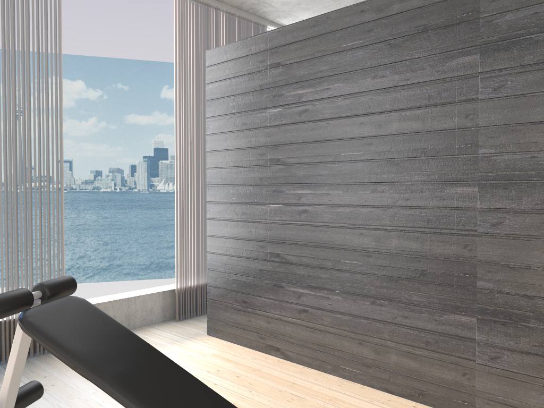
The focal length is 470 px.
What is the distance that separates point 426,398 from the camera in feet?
7.87

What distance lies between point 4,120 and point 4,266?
3056 cm

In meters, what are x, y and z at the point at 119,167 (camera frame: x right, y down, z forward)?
(-10.08, -2.40, 31.10)

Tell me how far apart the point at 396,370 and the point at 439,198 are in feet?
3.10

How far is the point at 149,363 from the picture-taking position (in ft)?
5.57

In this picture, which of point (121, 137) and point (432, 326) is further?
point (121, 137)

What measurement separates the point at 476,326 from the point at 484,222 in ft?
1.63

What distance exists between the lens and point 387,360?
2.55 metres

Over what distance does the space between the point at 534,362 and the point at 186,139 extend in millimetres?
2967

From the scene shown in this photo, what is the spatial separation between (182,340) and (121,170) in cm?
2939

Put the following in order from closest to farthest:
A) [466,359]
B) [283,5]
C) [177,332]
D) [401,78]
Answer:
1. [466,359]
2. [401,78]
3. [177,332]
4. [283,5]

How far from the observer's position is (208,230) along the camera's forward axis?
3.54 meters

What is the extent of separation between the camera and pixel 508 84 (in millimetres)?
2108

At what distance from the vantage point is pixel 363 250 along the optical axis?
2639mm

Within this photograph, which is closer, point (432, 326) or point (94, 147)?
point (432, 326)

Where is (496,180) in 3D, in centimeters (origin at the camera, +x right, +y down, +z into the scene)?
(102, -11, 215)

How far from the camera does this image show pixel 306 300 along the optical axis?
292 centimetres

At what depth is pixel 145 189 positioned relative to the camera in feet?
104

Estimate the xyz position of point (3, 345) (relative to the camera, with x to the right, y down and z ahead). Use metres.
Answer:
(-1.69, 0.89, 2.96)

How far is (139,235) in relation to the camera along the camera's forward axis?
31.6 metres

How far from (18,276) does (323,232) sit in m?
1.98

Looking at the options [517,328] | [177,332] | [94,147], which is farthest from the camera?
[94,147]

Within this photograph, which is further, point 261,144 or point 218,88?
point 218,88
